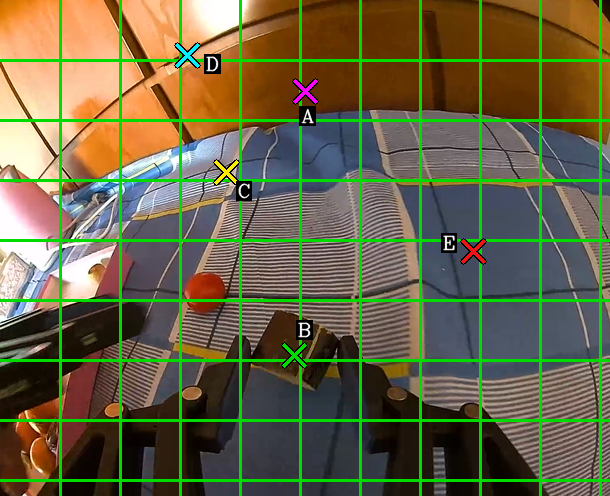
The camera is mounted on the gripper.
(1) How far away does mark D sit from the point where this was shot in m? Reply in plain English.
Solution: Looking through the camera, mark D is about 0.278 m away.
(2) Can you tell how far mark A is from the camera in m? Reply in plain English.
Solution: Measured from the camera, mark A is 0.316 m away.
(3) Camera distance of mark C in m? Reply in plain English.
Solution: In this image, the depth of mark C is roughly 0.281 m.
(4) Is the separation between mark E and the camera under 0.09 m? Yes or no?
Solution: no
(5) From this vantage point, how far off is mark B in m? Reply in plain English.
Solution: In camera coordinates, mark B has a depth of 0.103 m.
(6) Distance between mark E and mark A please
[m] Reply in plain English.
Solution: The actual distance between mark E and mark A is close to 0.287 m.
